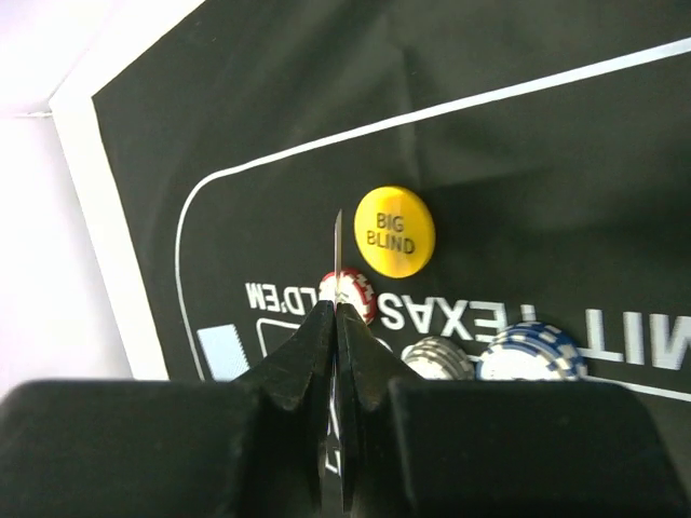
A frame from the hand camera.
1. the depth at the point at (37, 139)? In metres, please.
0.658 metres
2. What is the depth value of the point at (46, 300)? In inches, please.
26.1 inches
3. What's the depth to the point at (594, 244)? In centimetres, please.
16.6 centimetres
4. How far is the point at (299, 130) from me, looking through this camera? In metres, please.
0.267 metres
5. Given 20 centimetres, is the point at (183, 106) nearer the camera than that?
Nope
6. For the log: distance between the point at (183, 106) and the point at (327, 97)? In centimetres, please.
17.9 centimetres
